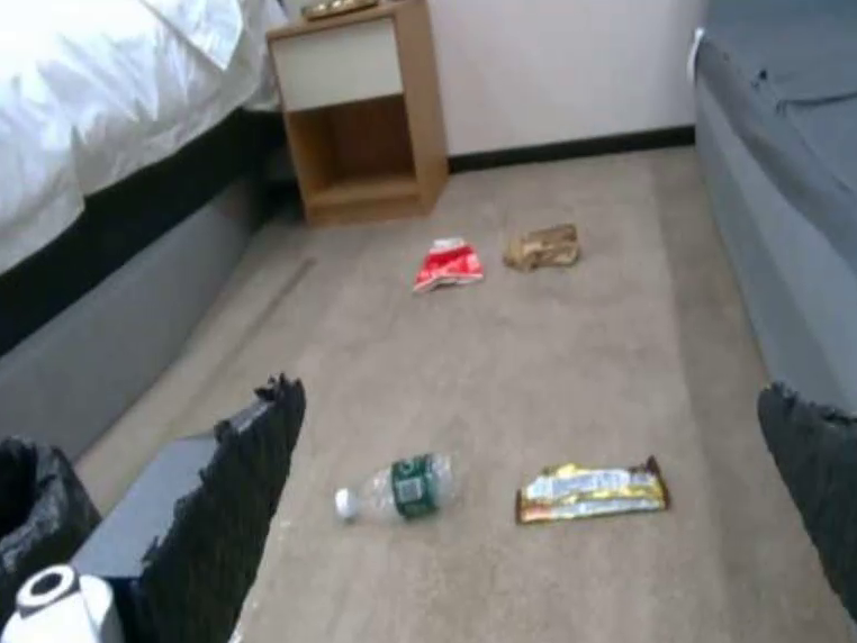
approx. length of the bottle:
0.176 m
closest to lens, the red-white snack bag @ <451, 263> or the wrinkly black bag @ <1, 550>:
The wrinkly black bag
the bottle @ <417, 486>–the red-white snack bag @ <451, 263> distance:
0.649 m
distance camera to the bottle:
0.769 m
